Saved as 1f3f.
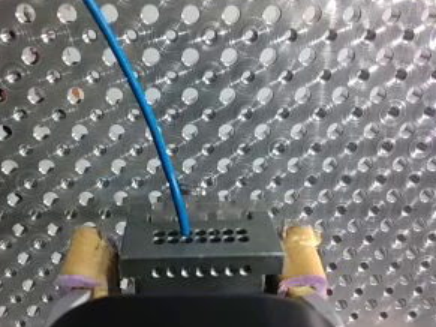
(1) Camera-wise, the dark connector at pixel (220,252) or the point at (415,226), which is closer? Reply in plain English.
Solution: Of the dark connector at pixel (220,252) and the point at (415,226), the camera is closer to the dark connector at pixel (220,252).
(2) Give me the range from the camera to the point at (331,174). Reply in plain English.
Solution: The point at (331,174) is at a depth of 0.262 m.
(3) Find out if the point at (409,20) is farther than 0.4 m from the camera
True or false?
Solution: false
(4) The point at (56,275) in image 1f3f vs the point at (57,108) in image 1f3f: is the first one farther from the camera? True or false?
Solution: true
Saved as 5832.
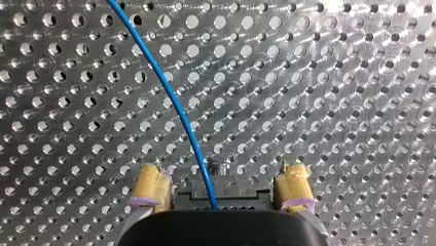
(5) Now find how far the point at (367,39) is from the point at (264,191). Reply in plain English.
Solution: The distance of the point at (264,191) from the point at (367,39) is about 0.162 m.
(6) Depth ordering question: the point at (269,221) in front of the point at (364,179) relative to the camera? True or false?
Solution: true
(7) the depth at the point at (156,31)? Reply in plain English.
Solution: Looking through the camera, the point at (156,31) is about 0.221 m away.
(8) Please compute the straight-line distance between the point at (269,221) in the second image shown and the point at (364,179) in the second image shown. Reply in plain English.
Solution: The Euclidean distance from the point at (269,221) in the second image shown to the point at (364,179) in the second image shown measures 0.219 m.
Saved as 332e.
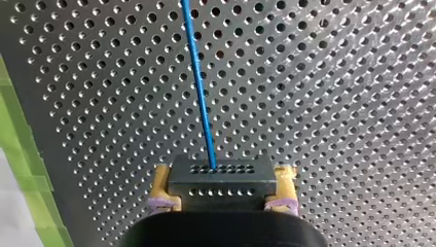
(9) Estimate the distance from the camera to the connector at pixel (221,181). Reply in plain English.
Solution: The connector at pixel (221,181) sits 0.113 m from the camera.
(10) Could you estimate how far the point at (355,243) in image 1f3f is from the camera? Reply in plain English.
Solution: From the lens, the point at (355,243) in image 1f3f is about 0.282 m away.
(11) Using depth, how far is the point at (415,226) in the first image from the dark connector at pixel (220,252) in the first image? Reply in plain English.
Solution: In the real scene, the point at (415,226) in the first image and the dark connector at pixel (220,252) in the first image are separated by 0.200 m, point to point.
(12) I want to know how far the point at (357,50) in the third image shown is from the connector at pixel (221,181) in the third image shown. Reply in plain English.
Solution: distance from the point at (357,50) in the third image shown to the connector at pixel (221,181) in the third image shown is roughly 0.254 m
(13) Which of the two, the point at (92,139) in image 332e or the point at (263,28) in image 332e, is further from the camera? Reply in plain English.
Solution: For the point at (92,139) in image 332e versus the point at (263,28) in image 332e, the deeper object is the point at (92,139) in image 332e.
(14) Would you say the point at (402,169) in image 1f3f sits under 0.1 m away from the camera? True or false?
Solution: false
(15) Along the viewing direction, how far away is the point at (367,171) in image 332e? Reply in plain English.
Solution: The depth of the point at (367,171) in image 332e is 0.377 m.
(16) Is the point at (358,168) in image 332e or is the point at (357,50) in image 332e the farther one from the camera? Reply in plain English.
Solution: Of the point at (358,168) in image 332e and the point at (357,50) in image 332e, the more remote from the camera is the point at (358,168) in image 332e.
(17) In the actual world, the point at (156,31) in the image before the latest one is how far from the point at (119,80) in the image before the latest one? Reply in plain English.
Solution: The distance of the point at (156,31) in the image before the latest one from the point at (119,80) in the image before the latest one is about 0.046 m.
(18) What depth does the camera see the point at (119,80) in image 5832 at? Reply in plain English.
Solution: The camera sees the point at (119,80) in image 5832 at a depth of 0.233 m.
